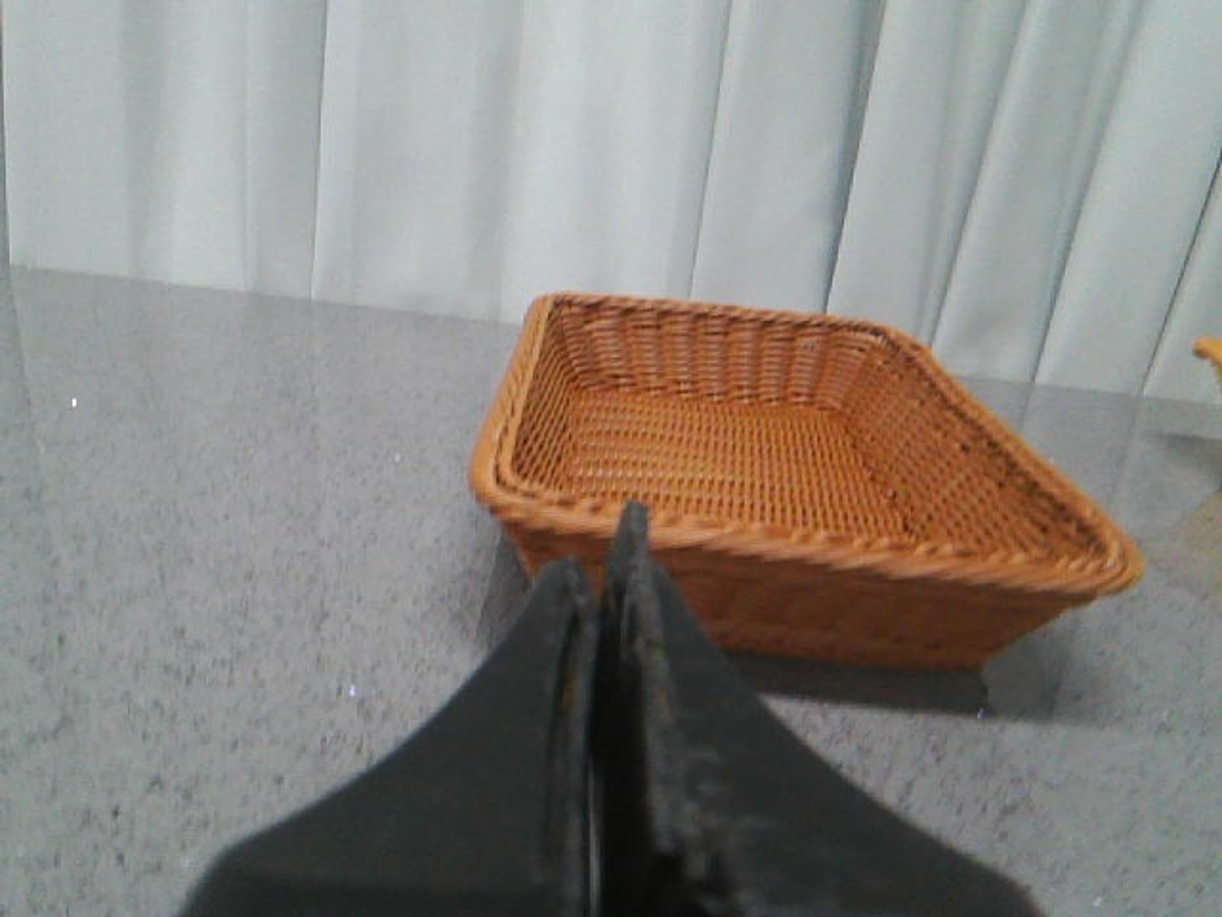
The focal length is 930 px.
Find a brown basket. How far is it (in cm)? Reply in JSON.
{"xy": [850, 514], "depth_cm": 45.9}
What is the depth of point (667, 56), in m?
0.710
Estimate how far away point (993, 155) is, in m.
0.740
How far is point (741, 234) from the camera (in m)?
0.760
